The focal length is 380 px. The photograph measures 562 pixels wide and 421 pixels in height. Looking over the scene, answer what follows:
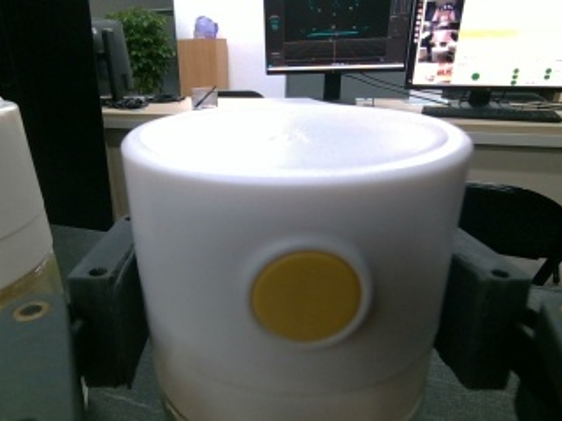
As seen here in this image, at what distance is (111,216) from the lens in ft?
4.636

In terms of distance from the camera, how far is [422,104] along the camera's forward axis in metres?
1.643

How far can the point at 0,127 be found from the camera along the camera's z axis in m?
0.095

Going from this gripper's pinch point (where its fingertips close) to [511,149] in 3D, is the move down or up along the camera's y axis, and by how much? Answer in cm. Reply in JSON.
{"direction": "up", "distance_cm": 20.7}

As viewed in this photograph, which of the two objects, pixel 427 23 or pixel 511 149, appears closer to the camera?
pixel 511 149

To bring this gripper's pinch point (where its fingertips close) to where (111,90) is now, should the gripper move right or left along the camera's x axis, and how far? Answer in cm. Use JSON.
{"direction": "left", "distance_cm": 87.4}

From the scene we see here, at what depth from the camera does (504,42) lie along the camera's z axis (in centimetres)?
144.4

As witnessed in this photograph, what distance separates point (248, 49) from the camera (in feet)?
14.303

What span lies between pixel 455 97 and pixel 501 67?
22.0cm

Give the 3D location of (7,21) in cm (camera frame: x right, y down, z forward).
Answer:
(-89.6, -62.2, 116.0)

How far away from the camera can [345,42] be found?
5.324 ft

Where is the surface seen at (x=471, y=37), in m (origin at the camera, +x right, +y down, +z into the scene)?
(0.696, -0.637, 1.463)

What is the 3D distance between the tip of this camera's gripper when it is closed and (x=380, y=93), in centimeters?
191.4

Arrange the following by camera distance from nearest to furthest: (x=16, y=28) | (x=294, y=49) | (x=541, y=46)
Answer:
(x=16, y=28) < (x=541, y=46) < (x=294, y=49)

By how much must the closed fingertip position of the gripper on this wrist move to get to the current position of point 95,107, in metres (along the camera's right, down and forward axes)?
(-0.635, -0.360, 1.138)

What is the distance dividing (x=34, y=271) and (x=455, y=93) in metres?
1.834

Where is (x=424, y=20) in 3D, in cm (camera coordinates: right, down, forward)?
(53.5, -71.9, 148.2)

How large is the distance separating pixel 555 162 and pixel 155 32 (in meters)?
4.069

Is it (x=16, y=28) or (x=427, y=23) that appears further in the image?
(x=427, y=23)

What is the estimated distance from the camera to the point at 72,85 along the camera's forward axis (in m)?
1.233

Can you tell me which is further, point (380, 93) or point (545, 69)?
point (380, 93)

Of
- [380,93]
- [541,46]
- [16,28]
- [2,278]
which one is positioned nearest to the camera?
[2,278]

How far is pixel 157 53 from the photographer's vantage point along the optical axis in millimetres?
4172

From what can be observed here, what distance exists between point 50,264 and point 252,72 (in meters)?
4.643

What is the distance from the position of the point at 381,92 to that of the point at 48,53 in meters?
1.428

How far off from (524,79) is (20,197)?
1.736m

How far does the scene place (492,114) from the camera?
4.618 feet
